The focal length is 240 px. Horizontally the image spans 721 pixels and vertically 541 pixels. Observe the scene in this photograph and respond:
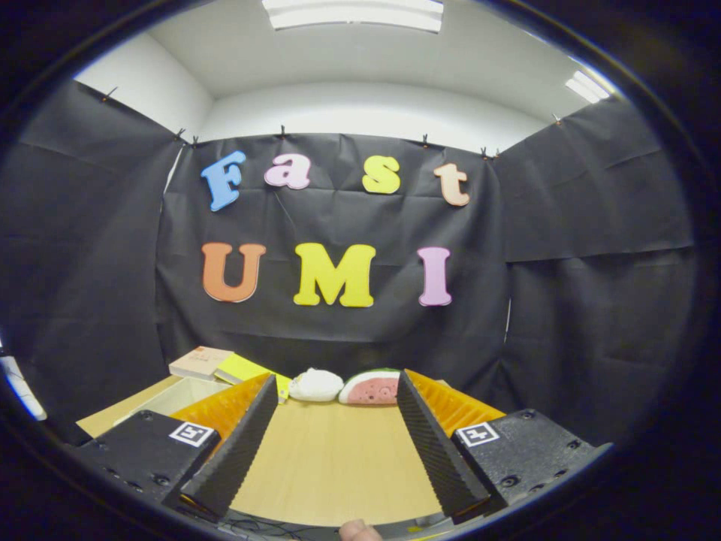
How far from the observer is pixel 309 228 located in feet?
3.336

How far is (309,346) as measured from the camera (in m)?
0.947

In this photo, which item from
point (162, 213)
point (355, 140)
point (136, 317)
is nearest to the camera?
point (136, 317)

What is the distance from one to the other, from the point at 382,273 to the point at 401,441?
0.754 metres

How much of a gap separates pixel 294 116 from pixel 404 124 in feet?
2.186

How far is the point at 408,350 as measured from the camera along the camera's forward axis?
3.296 feet

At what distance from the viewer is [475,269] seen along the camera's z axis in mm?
1079

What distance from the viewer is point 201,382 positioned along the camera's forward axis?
0.454m

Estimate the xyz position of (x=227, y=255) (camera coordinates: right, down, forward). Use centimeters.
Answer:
(-58.1, -7.8, 95.3)

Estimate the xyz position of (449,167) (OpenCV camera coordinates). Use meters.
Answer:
(0.499, -0.648, 1.151)

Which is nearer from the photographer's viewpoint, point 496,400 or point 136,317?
point 136,317

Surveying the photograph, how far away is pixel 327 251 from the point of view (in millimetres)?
1019

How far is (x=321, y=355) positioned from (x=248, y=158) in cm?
116.2

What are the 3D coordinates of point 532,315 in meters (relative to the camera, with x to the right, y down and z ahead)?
(0.801, 0.226, 0.890)

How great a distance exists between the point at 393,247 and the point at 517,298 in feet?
2.266

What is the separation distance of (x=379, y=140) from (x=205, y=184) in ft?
3.158

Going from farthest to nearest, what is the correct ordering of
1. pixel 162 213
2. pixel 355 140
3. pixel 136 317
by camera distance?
pixel 355 140, pixel 162 213, pixel 136 317

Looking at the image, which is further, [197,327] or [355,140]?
[355,140]

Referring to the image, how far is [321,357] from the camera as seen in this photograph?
3.107ft

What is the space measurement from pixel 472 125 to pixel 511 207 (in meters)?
0.788

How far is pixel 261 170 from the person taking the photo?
1.027m

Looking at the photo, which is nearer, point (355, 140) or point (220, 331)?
point (220, 331)

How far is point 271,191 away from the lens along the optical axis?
3.350 feet
